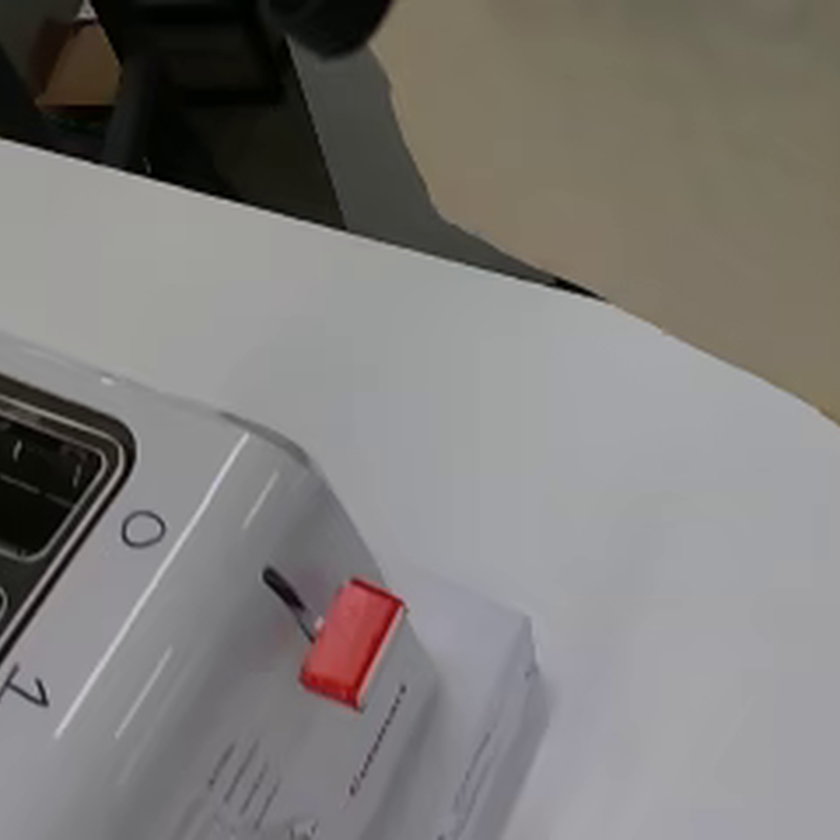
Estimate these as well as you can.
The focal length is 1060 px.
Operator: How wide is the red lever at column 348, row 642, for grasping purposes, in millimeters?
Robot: 20 mm
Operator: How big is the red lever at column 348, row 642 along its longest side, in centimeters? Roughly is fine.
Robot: 4 cm
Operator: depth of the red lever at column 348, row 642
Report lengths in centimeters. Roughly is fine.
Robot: 32 cm
